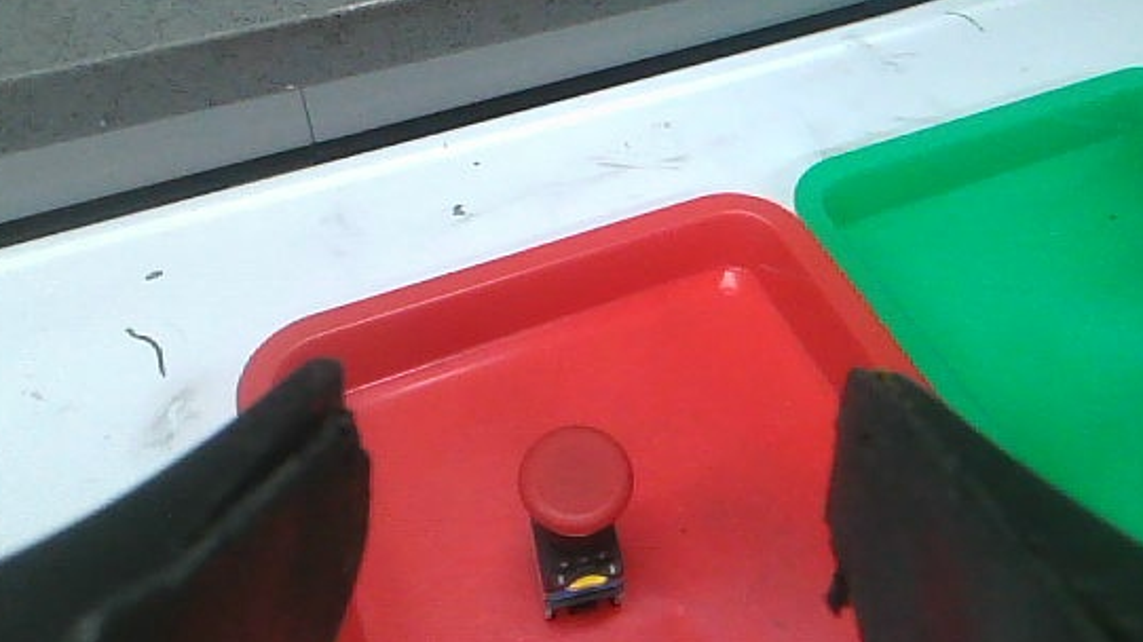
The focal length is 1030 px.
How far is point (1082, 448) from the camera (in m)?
0.440
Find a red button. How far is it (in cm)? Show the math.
Location: (575, 480)
Edges: (518, 481), (632, 481)
Size in the image = 632 - 518 = 114 px
Physical size: about 3.8 cm
Depth = focal length * physical size / size in the image = 1030 * 3.8 / 114 = 34.3 cm
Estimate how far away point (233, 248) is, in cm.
51.4
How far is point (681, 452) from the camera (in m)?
0.435
